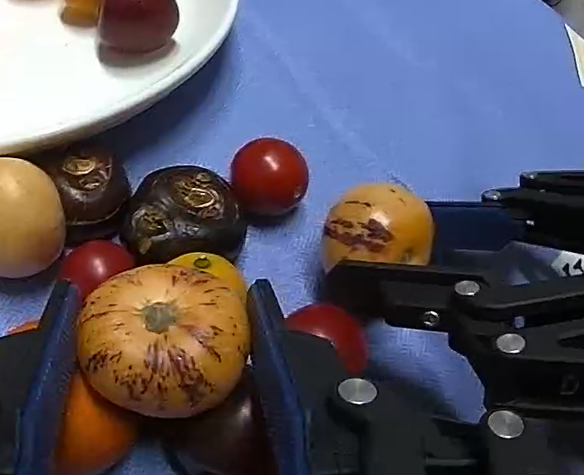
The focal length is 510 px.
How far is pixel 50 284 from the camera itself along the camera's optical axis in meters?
0.166

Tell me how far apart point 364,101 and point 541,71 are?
16.7 cm

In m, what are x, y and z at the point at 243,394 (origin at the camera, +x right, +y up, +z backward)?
(-0.011, -0.040, -0.126)

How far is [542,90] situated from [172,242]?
0.281 metres

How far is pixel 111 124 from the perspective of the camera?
0.184 metres

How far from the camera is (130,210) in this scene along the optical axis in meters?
0.169

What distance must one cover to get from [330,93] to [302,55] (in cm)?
3.3

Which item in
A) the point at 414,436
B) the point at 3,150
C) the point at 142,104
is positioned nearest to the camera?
the point at 414,436

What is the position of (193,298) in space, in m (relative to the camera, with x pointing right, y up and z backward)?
(-0.021, -0.013, -0.110)

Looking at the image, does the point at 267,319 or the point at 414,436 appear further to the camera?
the point at 267,319

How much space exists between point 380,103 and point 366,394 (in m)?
0.206

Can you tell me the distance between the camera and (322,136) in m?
0.240

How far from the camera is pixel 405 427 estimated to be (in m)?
0.078

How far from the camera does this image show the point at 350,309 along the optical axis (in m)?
0.168

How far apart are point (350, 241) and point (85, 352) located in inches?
3.65

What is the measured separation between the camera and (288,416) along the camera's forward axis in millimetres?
84

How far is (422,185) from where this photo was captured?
9.32 inches

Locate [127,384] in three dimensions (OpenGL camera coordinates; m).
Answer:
(-0.033, -0.032, -0.102)

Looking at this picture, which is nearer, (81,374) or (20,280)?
(81,374)

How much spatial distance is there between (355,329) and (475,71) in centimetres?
21.9

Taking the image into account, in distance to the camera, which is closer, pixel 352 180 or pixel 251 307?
pixel 251 307

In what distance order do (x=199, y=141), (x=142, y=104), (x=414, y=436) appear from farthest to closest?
(x=199, y=141)
(x=142, y=104)
(x=414, y=436)

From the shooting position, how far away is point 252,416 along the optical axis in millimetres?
125
